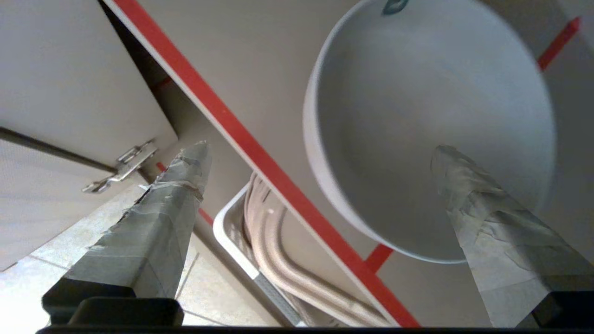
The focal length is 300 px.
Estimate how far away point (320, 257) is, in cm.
26.8
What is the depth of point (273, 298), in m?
0.373
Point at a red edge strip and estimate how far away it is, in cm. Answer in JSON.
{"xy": [279, 182], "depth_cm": 16.7}
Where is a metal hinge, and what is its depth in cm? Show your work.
Pixel: (139, 153)
Endpoints: (90, 193), (153, 143)
Apparent size = √((153 − 90)² + (193 − 143)²) = 80 px
Real size ≈ 11.1 cm
Distance = focal length × real size ÷ apparent size = 300 × 11.1 ÷ 80 = 41.6 cm
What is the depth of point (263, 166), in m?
0.166
